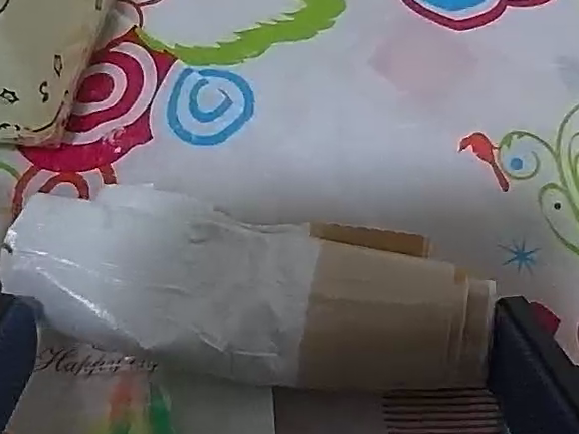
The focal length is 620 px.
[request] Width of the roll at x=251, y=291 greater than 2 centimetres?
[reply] yep
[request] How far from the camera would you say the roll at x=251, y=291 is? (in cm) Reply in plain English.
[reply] It's roughly 11.3 centimetres from the lens.
